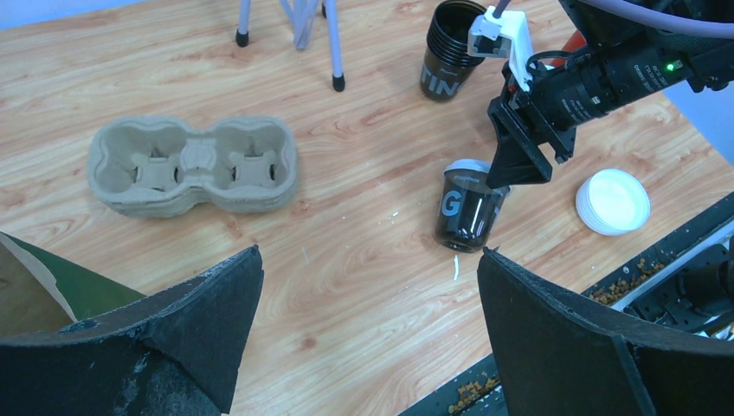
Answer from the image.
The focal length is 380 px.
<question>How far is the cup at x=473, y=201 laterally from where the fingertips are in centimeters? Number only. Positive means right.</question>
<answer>+11.9</answer>
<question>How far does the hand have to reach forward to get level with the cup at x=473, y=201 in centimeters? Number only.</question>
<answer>21.1</answer>
